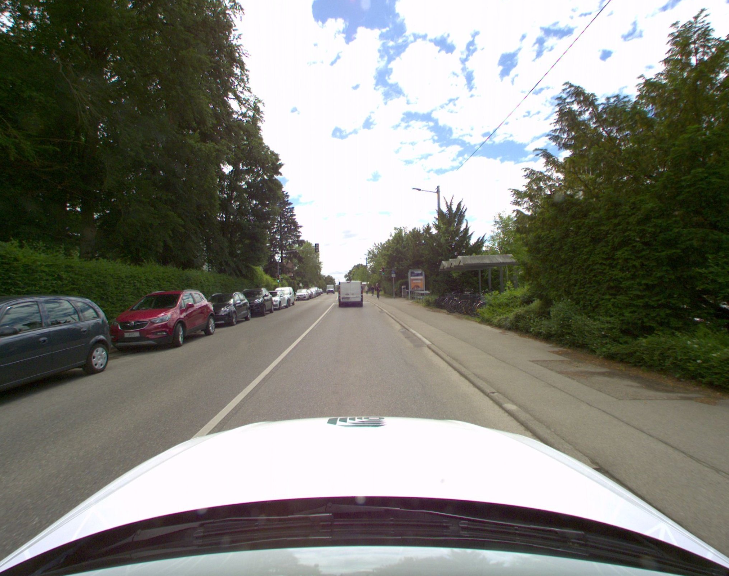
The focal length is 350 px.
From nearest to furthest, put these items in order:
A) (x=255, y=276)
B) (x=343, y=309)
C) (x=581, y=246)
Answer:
(x=581, y=246)
(x=343, y=309)
(x=255, y=276)

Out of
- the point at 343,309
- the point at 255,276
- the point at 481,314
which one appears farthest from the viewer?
the point at 255,276

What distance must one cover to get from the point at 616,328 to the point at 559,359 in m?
1.33

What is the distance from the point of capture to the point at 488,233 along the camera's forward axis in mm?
21054

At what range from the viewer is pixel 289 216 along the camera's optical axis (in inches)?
3091

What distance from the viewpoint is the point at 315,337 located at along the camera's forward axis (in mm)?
10531

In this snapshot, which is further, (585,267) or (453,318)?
(453,318)

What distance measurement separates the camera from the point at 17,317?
562 cm

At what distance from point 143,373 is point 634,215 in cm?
919

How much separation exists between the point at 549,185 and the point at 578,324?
3129 millimetres

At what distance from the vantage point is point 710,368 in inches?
195

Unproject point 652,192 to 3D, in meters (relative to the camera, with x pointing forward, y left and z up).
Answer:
(5.96, -4.76, 1.56)

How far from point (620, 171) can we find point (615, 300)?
2303mm

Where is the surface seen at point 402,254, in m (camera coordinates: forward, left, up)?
(43.04, -4.64, 4.00)

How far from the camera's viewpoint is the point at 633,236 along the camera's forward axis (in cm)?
612

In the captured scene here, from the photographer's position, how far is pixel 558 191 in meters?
8.04

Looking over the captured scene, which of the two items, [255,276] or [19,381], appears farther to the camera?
[255,276]

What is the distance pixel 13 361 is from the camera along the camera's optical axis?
5.01 m

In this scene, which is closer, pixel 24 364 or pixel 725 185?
pixel 24 364

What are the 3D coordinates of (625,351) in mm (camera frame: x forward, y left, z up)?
(6452, -4658, -1121)

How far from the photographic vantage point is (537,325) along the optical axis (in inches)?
367

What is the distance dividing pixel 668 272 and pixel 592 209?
5.82ft

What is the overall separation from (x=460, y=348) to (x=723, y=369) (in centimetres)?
424
